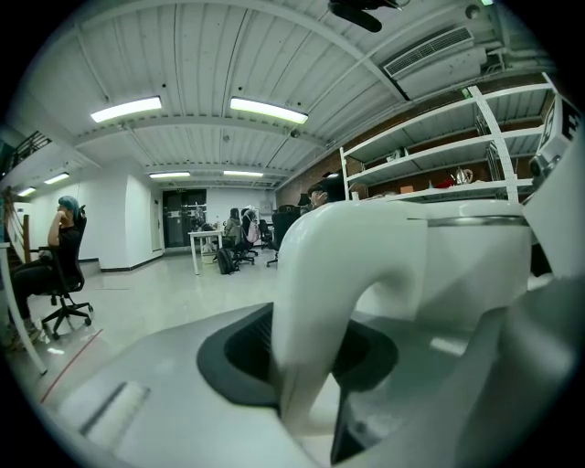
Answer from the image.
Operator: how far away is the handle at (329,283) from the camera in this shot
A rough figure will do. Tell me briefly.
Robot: Close to 75 mm.
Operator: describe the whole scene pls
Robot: It's a wide fisheye shot of an indoor workspace with a white corrugated ceiling, strip lights and a pale glossy floor. A smooth white curved part fills the foreground, with white shelving on the right and desks and office chairs further back. Someone is sitting in a black office chair on the left.
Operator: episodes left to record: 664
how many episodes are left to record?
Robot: There are 664 episodes left to record.
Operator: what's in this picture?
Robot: A fisheye view of a bright white workspace with office chairs, desks and shelving, and a large curved white handle-like part in the foreground.
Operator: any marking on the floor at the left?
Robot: Yes, there's a thin red line running along the floor.
